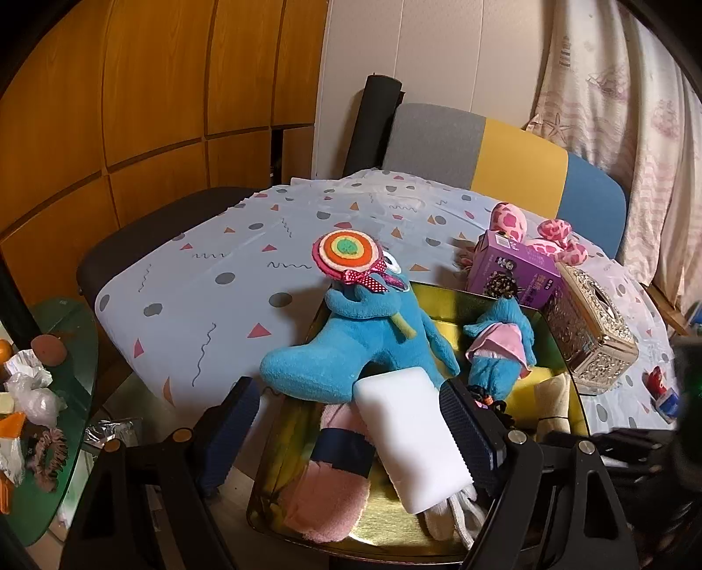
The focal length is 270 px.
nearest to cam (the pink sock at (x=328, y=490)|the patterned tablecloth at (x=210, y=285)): The pink sock
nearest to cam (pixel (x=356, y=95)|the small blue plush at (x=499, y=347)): The small blue plush at (x=499, y=347)
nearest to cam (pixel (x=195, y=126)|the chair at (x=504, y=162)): Pixel (x=195, y=126)
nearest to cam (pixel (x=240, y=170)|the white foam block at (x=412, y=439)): The white foam block at (x=412, y=439)
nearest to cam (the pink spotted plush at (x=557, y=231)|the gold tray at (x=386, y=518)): The gold tray
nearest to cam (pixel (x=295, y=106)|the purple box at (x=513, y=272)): The purple box at (x=513, y=272)
